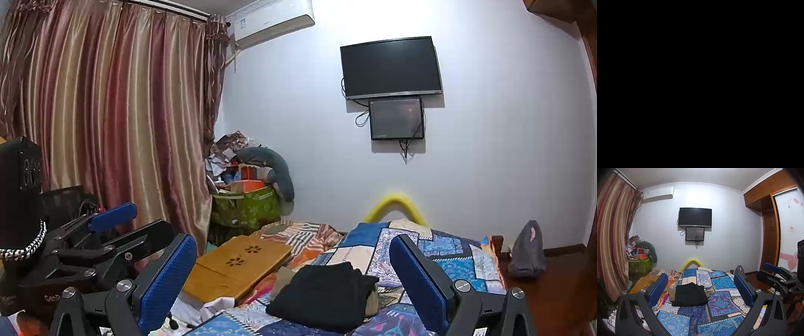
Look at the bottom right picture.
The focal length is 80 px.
Estimate the distance from the camera to the TV near [695, 216].
A) 2.7 ft
B) 5.3 ft

B

Along the viewing direction, how far away is the patchwork bed cover near [720, 302]?
A) 3.3 ft
B) 1.6 ft
C) 0.8 ft
D) 0.4 ft

B

If I'm looking through this camera, how far away is the spot at [666, 235]?
A) 5.5 ft
B) 3.4 ft

A

Which of the spot at [744, 193] and the spot at [681, 302] is the camera farther from?
A) the spot at [681, 302]
B) the spot at [744, 193]

B

At what distance from the camera does the spot at [725, 248] appear?
A) 24.5 ft
B) 12.3 ft
C) 6.2 ft

C

For this image, is the spot at [666, 256] less than 10 ft away from the camera?
A) No
B) Yes

B

